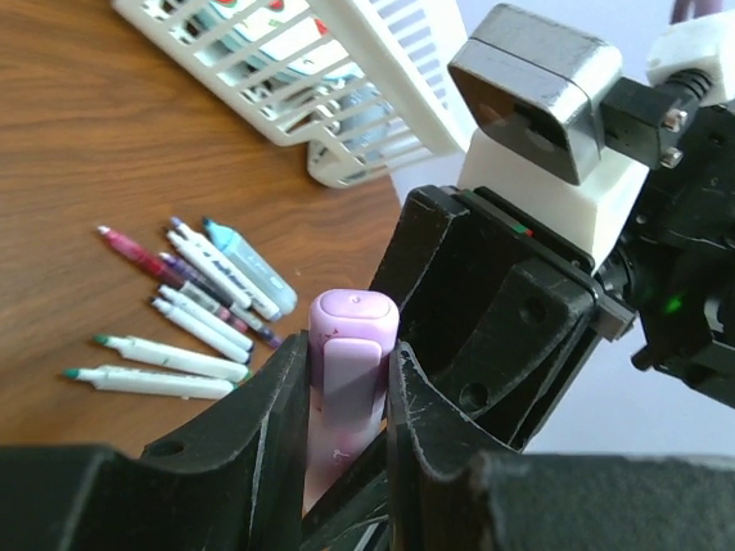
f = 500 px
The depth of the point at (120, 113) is 331 mm.
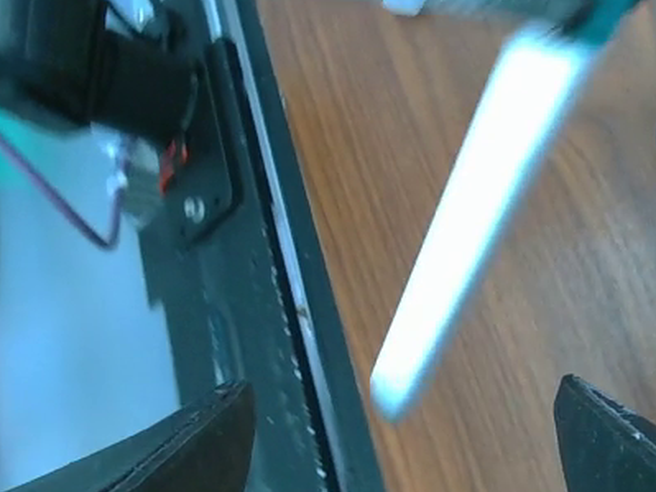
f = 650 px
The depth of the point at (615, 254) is 233 mm.
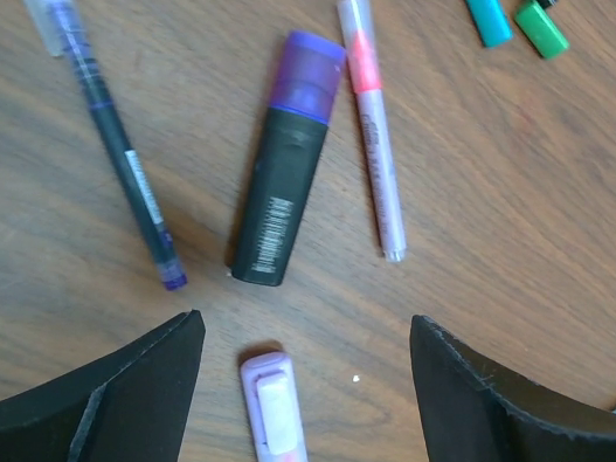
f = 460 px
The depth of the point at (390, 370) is 239 mm.
